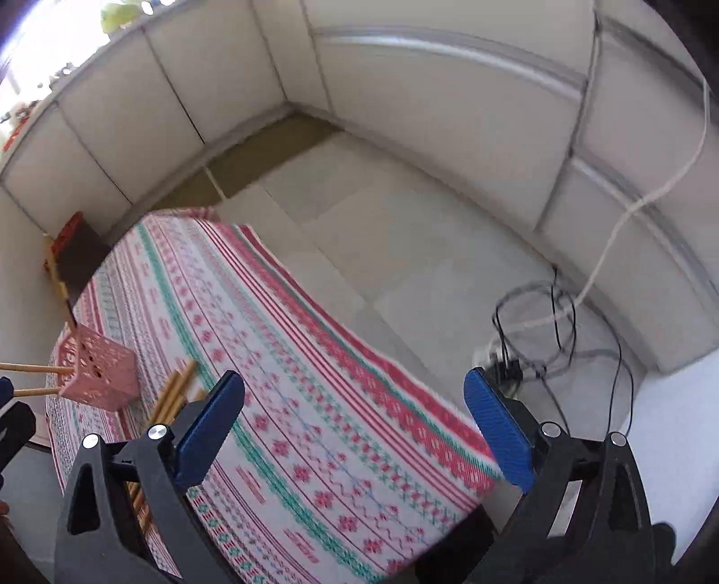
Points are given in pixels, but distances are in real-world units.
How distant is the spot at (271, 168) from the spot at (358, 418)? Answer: About 88.7 cm
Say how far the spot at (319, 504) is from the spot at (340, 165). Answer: About 82.4 cm
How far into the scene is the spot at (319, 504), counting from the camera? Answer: About 17.5 cm
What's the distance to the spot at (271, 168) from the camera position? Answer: About 84.8 cm
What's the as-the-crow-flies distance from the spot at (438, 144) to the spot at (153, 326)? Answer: About 63.5 cm
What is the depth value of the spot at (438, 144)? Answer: About 53.1 cm
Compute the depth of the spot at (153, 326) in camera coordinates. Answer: About 29.1 cm
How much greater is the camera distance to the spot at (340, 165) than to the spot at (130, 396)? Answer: About 54.0 cm
